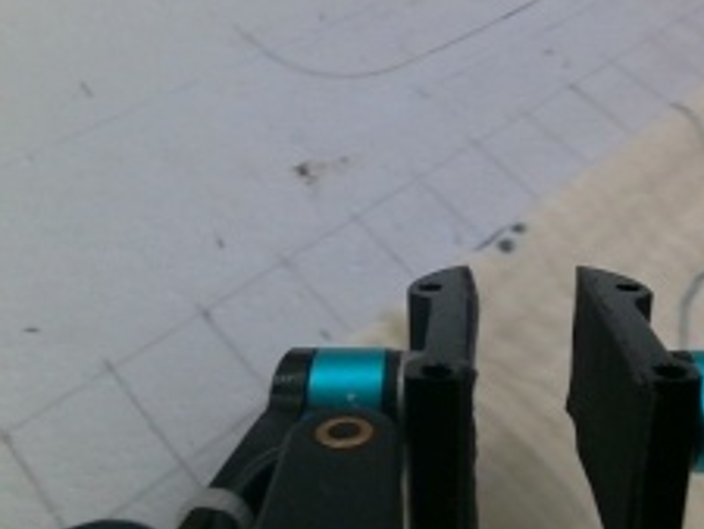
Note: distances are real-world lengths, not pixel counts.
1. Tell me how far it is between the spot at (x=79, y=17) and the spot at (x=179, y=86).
The distance is about 3.7 cm.
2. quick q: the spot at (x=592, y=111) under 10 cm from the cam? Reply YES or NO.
NO
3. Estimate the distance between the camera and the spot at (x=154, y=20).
It's about 19.2 cm away.
